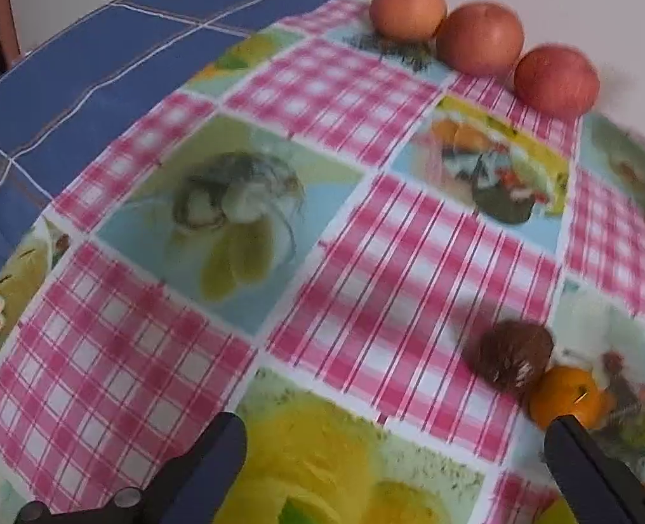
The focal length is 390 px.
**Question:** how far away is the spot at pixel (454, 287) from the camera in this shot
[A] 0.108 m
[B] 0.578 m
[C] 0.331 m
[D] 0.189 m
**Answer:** [D]

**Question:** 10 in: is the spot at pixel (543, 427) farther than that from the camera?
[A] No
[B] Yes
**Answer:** [A]

